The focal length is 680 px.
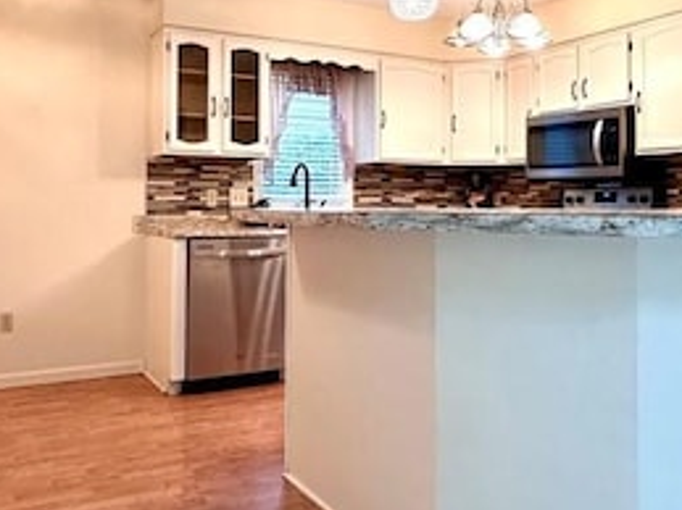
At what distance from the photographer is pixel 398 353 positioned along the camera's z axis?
1972mm

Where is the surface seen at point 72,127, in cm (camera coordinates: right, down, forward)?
(-166, -81, 405)

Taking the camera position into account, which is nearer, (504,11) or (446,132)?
(504,11)

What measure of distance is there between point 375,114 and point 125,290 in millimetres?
2053

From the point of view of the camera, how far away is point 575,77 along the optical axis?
14.4 feet

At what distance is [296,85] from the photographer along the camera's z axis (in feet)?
14.8

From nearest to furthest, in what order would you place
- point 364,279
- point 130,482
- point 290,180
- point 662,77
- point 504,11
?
point 364,279 → point 130,482 → point 504,11 → point 662,77 → point 290,180

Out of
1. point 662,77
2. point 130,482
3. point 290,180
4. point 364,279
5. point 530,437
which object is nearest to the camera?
point 530,437

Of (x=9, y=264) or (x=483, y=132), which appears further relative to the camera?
(x=483, y=132)

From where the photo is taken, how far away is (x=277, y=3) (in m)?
4.23

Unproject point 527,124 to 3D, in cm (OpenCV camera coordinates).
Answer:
(128, -93, 465)

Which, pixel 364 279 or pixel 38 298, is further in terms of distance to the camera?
pixel 38 298

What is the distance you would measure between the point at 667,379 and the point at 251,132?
10.5 ft

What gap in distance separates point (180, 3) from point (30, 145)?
124 cm

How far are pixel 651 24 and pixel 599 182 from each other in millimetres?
1002

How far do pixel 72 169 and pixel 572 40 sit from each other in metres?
3.31

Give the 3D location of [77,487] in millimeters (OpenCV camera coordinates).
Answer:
(-989, 847, 2607)

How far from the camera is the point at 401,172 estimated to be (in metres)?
5.12

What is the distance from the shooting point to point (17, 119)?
388 cm

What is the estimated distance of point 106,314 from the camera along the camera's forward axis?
423 cm

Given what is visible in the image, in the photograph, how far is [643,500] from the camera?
1541 mm

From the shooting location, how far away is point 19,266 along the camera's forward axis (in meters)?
3.96

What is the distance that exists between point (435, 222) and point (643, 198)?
319 cm
